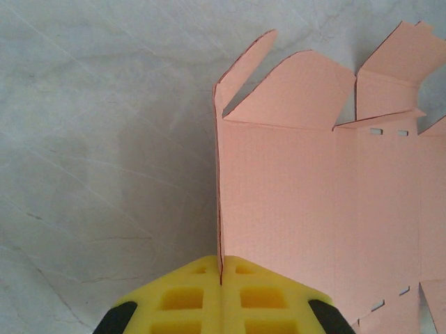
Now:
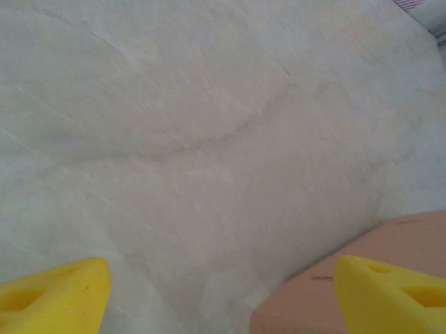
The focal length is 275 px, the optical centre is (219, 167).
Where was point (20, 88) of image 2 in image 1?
out of view
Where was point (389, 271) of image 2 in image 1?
on the gripper
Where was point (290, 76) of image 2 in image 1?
out of view
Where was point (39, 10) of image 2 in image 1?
out of view
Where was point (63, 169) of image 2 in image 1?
[82, 67]
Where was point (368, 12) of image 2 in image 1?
out of view
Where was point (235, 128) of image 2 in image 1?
[286, 42]
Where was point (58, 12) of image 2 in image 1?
out of view
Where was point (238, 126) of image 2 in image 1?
[290, 41]
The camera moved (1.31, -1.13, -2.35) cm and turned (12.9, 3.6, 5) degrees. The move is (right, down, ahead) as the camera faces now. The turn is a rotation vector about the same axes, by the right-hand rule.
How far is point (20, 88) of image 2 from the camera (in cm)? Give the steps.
Same point in image 1: out of view, so can't triangulate
Depth by eye ≈ 13.3 cm
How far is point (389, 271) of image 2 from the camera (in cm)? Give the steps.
Same point in image 1: it moves with the camera, so can't triangulate
Depth by eye ≈ 7.7 cm
